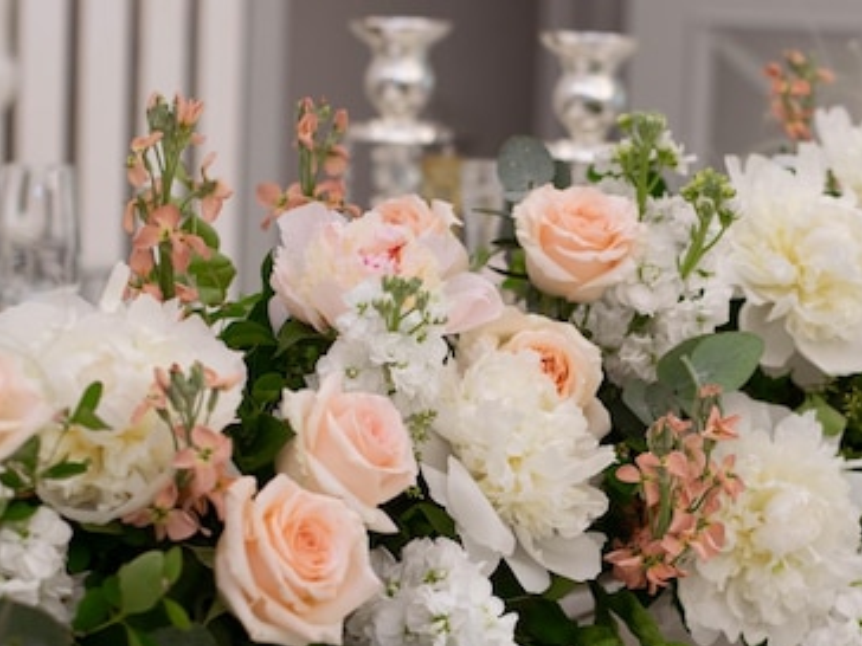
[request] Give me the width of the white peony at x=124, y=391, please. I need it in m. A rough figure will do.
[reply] 0.1 m
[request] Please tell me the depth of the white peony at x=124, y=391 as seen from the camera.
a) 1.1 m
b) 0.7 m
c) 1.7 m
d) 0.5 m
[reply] c
